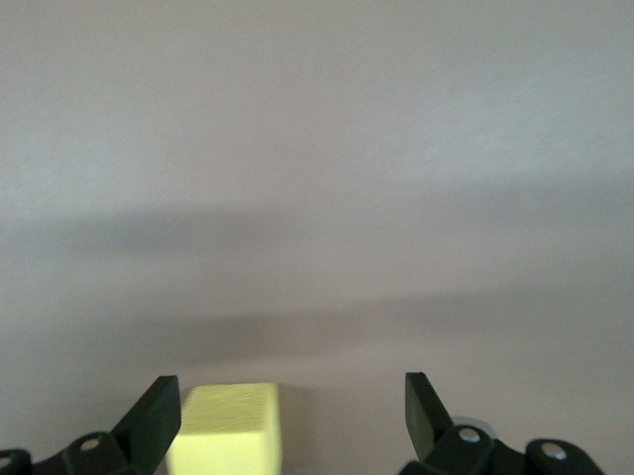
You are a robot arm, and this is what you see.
What distance along the pointing axis separates the jaws from the yellow block at (226,427)? Say it as you would aloud.
Answer:
six centimetres
If I want the jaws centered on the yellow block at (226,427) vertically in the wrist view, how far up or down do I go? Say it as you would aloud.
Answer:
down by six centimetres
Which way is the yellow block at (226,427) from the fingertips, left or right, and how far? Say it as you would aloud.
Answer:
left by five centimetres
